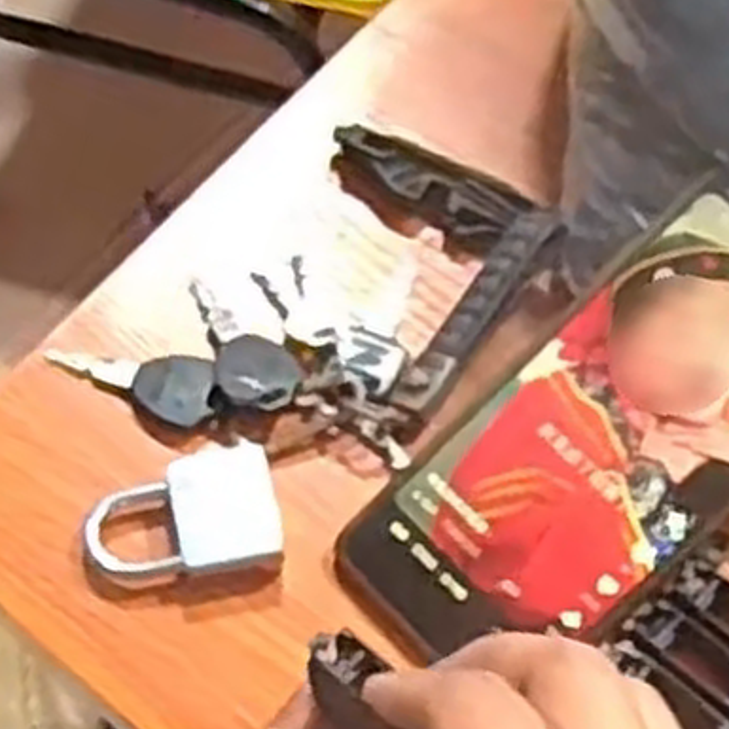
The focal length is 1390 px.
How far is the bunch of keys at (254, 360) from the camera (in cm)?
46.7
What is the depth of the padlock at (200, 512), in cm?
44.9
